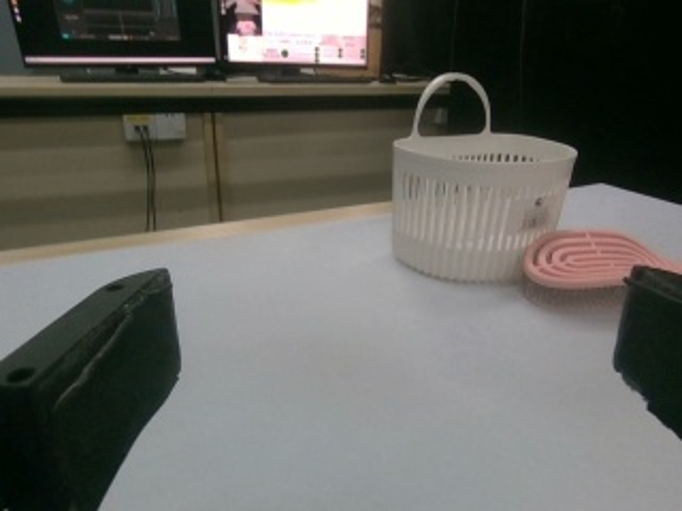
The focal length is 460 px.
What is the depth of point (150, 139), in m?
1.36
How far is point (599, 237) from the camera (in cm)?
37.4
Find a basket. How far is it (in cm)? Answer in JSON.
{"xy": [480, 184], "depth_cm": 34.5}
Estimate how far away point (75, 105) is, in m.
1.25
